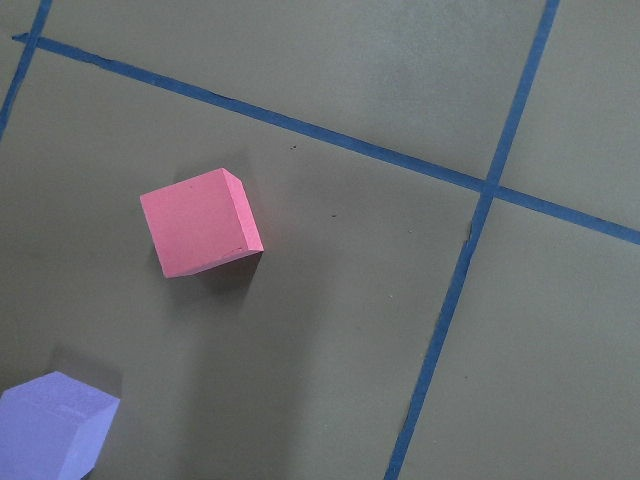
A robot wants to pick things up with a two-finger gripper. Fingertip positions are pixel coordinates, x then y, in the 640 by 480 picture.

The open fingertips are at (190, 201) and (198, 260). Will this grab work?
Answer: No

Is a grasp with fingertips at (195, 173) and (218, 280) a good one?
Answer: Yes

